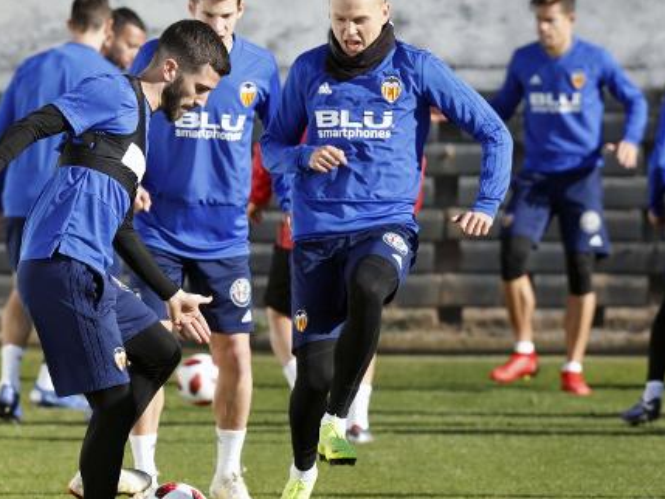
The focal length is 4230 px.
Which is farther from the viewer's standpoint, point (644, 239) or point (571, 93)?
point (644, 239)

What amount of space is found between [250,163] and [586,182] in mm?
9724

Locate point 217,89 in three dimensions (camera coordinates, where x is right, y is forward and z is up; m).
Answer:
(-0.47, 17.14, 0.65)

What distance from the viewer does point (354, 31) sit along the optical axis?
1535 cm

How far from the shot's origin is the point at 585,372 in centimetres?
2977

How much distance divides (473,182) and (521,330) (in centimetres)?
613

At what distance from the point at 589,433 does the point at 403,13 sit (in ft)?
41.4

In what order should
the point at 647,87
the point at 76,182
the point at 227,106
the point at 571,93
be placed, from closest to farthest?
the point at 76,182 → the point at 227,106 → the point at 571,93 → the point at 647,87

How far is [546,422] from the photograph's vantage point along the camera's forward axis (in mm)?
23641

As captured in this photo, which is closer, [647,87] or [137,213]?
[137,213]

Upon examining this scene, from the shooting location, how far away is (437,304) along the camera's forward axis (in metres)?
34.2

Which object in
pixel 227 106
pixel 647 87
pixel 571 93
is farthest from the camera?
pixel 647 87

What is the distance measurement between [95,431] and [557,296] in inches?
811

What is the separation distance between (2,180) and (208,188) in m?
5.92

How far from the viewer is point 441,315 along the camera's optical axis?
34.2m

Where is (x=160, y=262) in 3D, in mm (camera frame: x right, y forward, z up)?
(-696, 17092, -53)

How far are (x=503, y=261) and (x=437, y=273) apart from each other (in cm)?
674

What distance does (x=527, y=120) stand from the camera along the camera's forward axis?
1081 inches

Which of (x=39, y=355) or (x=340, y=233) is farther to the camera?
(x=39, y=355)

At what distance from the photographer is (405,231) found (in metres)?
15.5

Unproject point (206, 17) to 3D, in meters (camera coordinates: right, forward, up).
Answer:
(-0.51, 17.13, 0.94)

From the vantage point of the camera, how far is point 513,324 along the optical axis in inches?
1102

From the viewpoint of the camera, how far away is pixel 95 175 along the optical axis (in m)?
13.3
